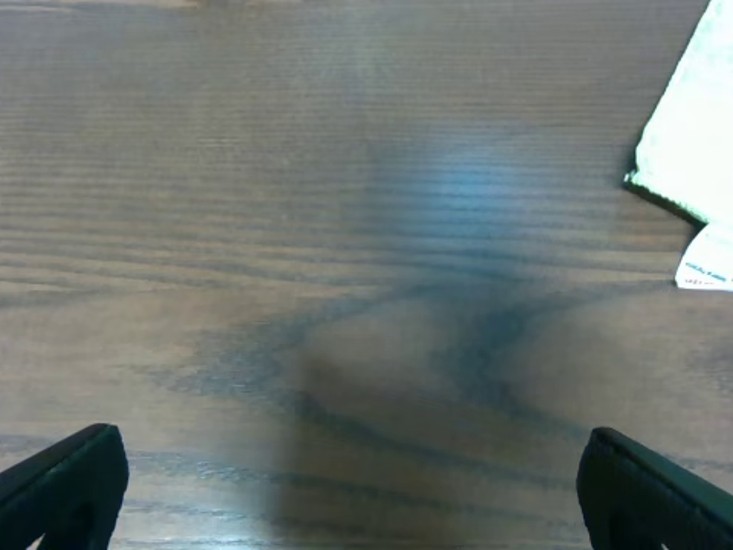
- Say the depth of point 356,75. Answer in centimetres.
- 26 cm
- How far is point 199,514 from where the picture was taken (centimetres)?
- 18 cm
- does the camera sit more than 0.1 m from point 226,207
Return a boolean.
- true
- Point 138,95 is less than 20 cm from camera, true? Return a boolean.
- false
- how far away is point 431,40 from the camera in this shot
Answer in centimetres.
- 27 cm
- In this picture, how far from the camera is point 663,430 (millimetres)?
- 190 mm
